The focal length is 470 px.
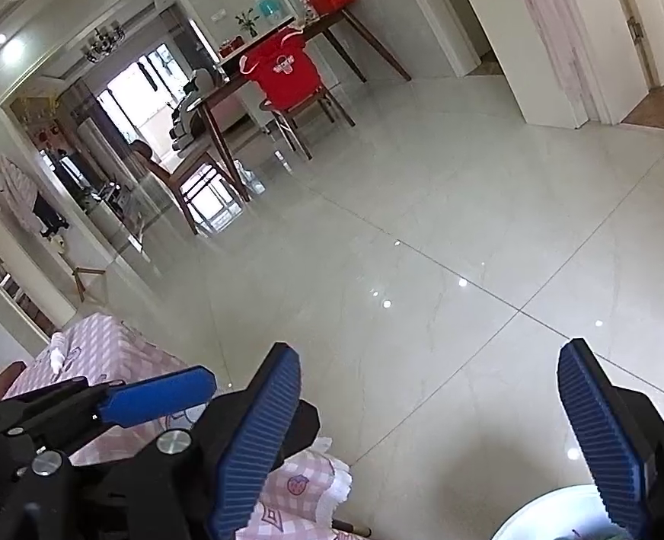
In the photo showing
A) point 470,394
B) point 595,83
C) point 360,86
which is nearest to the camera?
point 470,394

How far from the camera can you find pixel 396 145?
2.451 meters

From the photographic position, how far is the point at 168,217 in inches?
173.15

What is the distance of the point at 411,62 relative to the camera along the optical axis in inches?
121.02

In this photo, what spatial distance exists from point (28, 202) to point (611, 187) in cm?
471.9

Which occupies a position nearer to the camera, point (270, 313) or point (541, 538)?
point (541, 538)

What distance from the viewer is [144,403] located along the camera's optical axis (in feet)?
0.686

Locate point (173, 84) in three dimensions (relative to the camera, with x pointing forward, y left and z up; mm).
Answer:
(5065, 1967, 2107)

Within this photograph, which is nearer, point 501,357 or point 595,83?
point 501,357

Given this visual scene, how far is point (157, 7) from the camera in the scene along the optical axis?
15.057 feet

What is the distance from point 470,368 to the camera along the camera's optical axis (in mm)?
1118

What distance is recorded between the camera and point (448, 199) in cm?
174.5

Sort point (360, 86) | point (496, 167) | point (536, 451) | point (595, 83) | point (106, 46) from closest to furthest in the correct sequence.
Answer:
point (536, 451), point (595, 83), point (496, 167), point (360, 86), point (106, 46)

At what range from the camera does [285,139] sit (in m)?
3.884

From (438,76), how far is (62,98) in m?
4.559

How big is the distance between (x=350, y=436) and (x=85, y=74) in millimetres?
5472

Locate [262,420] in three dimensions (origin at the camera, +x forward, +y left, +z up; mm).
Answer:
(94, 15, -31)

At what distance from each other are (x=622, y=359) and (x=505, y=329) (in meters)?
0.329

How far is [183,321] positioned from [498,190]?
1.678 meters

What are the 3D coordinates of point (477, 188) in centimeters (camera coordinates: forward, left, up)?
(168.5, -54.0, 30.5)

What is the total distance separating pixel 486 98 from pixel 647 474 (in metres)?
2.506

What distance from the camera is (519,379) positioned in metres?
1.003
